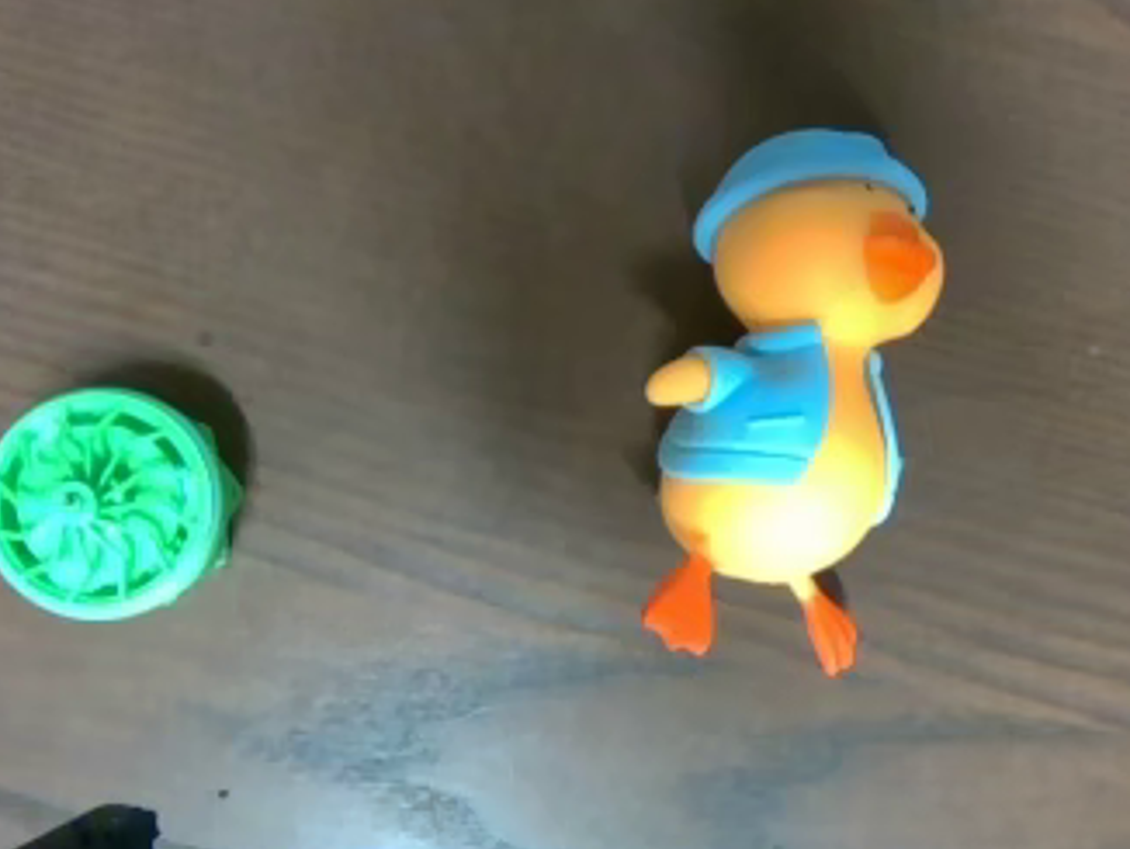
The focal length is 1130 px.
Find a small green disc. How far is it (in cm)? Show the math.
Position in the image: (109, 486)
Endpoints: (49, 400), (159, 604)
Apparent size = √((159 − 49)² + (604 − 400)²) = 232 px
Actual size ≈ 5.2 cm
Depth = focal length × actual size / apparent size = 1130 × 5.2 / 232 = 25.3 cm
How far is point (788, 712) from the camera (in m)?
0.287
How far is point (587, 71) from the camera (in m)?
0.291
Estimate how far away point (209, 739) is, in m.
0.273
